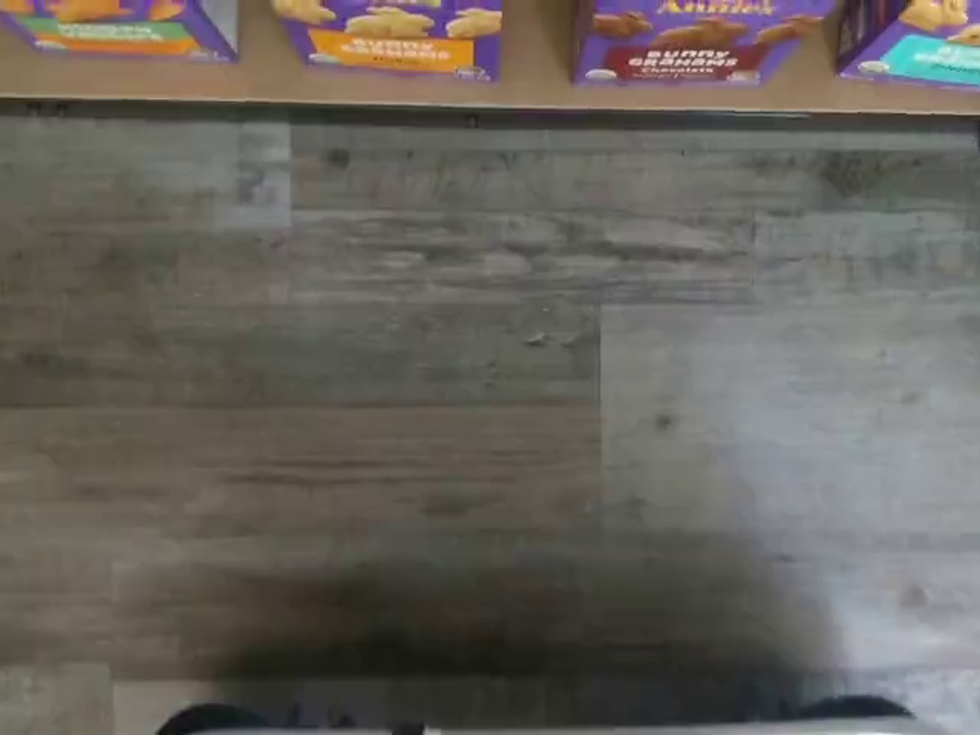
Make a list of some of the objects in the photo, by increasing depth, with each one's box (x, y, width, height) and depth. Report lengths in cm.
purple snack box: [273, 0, 229, 81], 58.7 cm
purple snack box: [574, 0, 262, 86], 58.8 cm
purple snack box: [839, 0, 141, 89], 60.6 cm

